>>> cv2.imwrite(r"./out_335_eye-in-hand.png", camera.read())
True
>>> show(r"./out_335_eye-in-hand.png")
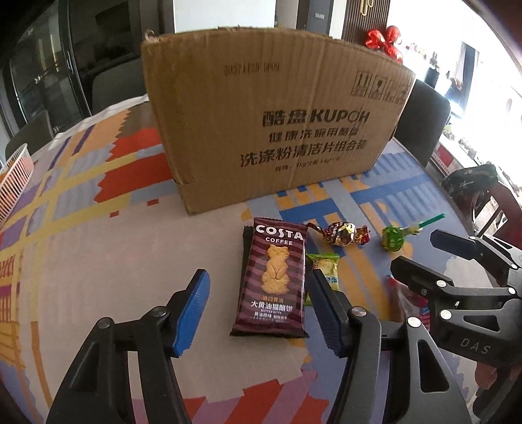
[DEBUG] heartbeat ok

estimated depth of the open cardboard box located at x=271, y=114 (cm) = 11.9
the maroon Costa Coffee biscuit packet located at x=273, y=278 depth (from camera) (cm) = 13.3
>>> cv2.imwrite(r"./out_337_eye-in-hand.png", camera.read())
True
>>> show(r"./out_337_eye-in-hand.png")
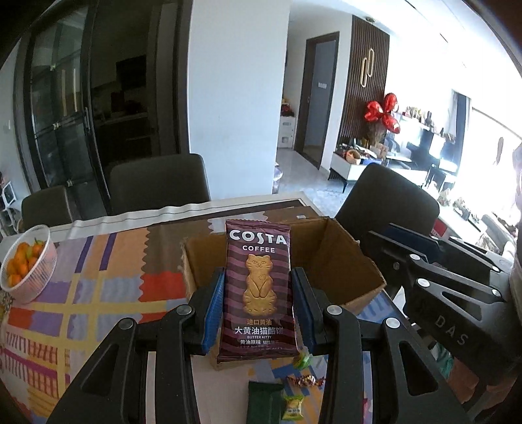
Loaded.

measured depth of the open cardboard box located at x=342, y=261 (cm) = 29.6
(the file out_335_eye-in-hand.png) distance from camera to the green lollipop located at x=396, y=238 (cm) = 15.3
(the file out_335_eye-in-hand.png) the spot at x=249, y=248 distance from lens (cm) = 15.8
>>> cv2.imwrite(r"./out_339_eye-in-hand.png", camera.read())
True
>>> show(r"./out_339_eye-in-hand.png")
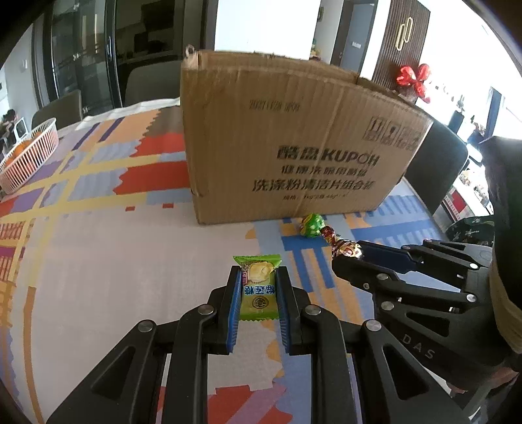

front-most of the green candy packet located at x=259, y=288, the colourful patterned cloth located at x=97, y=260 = green candy packet
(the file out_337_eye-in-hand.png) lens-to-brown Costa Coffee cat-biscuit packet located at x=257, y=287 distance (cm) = 11.1
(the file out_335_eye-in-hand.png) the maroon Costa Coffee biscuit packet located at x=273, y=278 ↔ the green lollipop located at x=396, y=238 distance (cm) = 12.1
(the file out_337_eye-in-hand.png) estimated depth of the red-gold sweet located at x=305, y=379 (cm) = 22.8
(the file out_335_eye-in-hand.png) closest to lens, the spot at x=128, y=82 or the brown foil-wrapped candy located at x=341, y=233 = brown foil-wrapped candy located at x=341, y=233
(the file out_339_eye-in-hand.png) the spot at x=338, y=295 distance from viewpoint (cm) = 16.9
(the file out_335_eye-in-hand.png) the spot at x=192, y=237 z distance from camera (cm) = 17.0
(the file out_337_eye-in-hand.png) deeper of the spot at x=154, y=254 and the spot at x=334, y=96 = spot at x=334, y=96
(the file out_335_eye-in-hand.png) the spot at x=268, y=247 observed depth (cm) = 14.7
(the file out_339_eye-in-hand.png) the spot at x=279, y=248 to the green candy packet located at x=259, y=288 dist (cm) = 8.5
